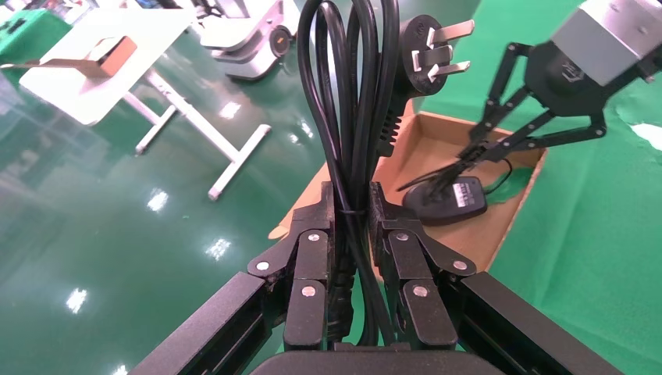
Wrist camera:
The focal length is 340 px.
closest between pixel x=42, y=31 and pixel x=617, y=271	pixel x=617, y=271
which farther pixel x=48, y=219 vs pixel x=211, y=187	pixel x=48, y=219
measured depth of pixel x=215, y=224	1.66 metres
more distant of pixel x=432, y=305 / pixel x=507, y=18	pixel x=507, y=18
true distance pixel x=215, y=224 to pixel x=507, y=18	1.46 metres
